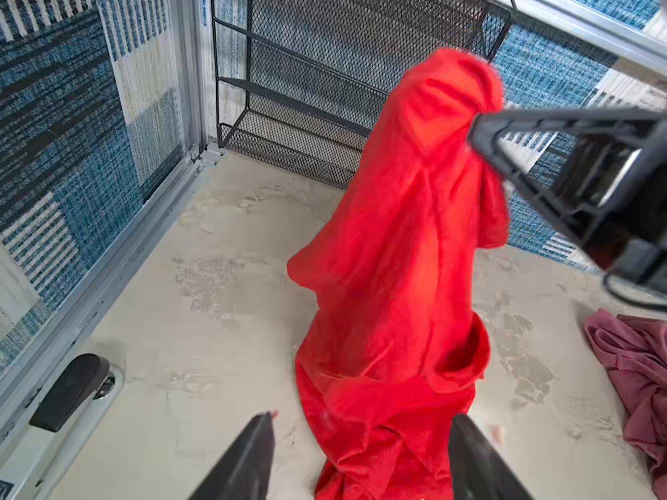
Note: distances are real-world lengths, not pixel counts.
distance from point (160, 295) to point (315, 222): 10.3 inches
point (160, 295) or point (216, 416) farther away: Point (160, 295)
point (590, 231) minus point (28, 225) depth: -9.2 inches
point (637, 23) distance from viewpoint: 16.3 inches
